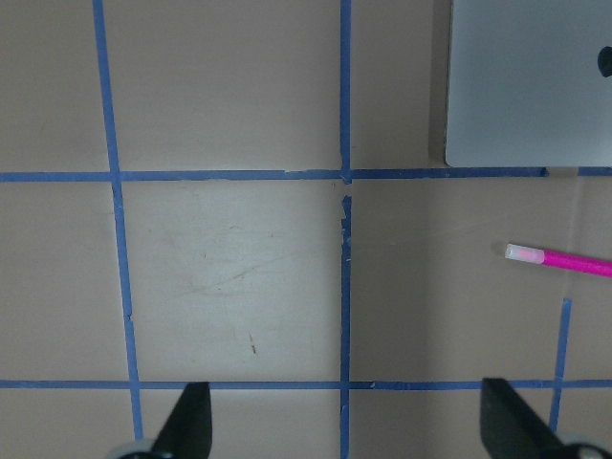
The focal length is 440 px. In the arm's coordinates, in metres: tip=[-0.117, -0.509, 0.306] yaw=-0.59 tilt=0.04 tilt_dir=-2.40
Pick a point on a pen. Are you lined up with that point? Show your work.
Pen: pixel (559, 258)
Spot straight below the gripper: (325, 238)
Error right in the image ≈ 0.247 m
Error up in the image ≈ -0.024 m
Image right, in the arm's axes = (cos(yaw), sin(yaw)) = (cos(-0.59), sin(-0.59)) = (0.831, -0.556)
Image up, in the arm's axes = (-sin(yaw), cos(yaw)) = (0.556, 0.831)
Move = error right · image right + error up · image up = 0.247 · (0.831, -0.556) + (-0.024) · (0.556, 0.831) = (0.192, -0.157) m
Target = tip + move = (-0.117, -0.509) + (0.192, -0.157) = (0.075, -0.666) m
Distance to move = √(0.192² + (-0.157)²) = 0.248 m
Lined up (within 0.02 m)? 0.248 ≥ 0.02, so no
